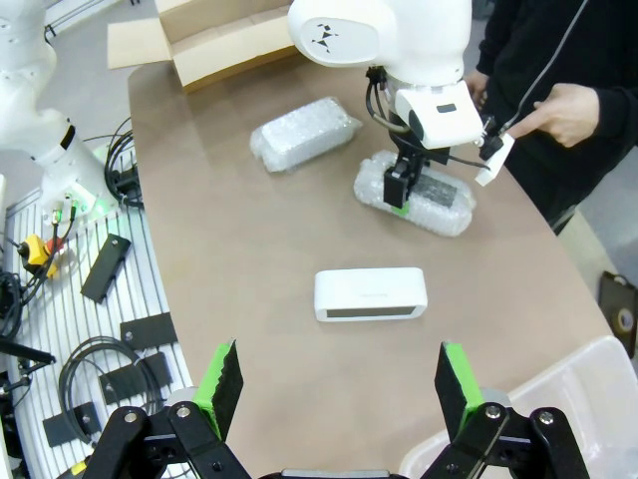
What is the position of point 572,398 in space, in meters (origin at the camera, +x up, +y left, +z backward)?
(-0.220, -0.370, -0.402)

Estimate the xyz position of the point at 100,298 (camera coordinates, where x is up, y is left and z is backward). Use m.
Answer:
(-0.105, 0.447, -0.641)

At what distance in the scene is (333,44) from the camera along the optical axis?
1.006 feet

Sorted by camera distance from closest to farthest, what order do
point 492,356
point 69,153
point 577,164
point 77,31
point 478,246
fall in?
point 492,356
point 478,246
point 577,164
point 69,153
point 77,31

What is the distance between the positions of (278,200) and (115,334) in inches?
16.61

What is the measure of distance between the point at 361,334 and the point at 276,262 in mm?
157

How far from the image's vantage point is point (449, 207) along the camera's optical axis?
48.4cm

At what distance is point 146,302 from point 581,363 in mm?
756

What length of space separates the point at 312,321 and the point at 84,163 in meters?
0.64

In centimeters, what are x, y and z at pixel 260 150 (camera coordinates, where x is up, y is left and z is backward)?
(15.8, 9.5, -56.7)

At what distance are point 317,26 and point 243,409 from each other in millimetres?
445

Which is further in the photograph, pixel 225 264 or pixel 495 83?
pixel 495 83

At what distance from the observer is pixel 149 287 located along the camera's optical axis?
66.2 cm

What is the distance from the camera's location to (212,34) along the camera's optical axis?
0.79m

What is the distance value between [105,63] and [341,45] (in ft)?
9.44

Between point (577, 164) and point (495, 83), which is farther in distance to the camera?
point (495, 83)

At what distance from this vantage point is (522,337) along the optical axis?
448 millimetres

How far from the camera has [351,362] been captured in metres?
0.45

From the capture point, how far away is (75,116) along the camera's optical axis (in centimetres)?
198.1

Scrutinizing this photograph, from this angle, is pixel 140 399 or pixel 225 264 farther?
pixel 140 399

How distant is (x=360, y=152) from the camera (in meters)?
0.60

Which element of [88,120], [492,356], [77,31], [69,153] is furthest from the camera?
[77,31]

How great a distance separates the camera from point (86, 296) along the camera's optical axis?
25.32 inches
